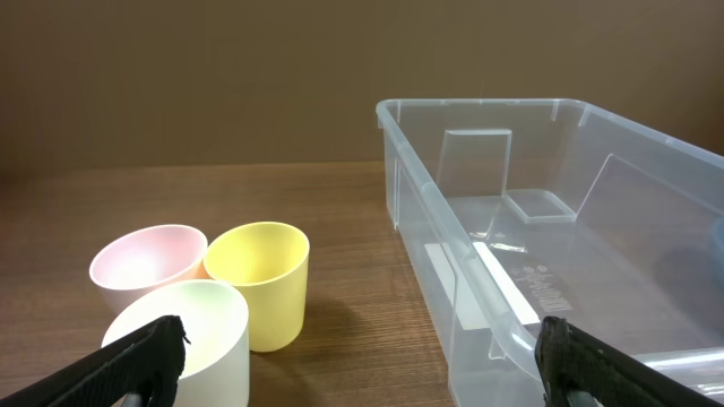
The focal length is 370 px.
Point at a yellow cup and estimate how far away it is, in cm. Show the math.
Location: (257, 256)
Endpoints: (241, 226), (300, 330)
Size in the image = √((300 − 241)² + (330 − 226)²) = 120 px
True size ≈ 9.8 cm
Distance from the camera = focal length × true size / size in the image = 370 × 9.8 / 120 = 30.2 cm
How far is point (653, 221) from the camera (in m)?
0.367
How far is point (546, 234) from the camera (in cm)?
44.5
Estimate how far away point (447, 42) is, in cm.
53.7
